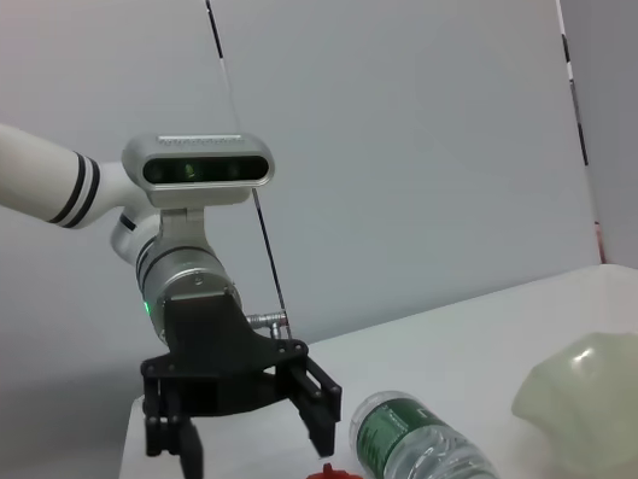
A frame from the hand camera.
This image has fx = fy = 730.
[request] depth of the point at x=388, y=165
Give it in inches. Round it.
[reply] 34 in
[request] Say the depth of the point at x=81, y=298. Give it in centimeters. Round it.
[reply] 82 cm
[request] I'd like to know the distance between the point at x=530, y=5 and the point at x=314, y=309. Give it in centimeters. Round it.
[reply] 44 cm
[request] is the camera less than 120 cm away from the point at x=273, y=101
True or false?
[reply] true
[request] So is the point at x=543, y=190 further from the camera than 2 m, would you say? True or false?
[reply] false
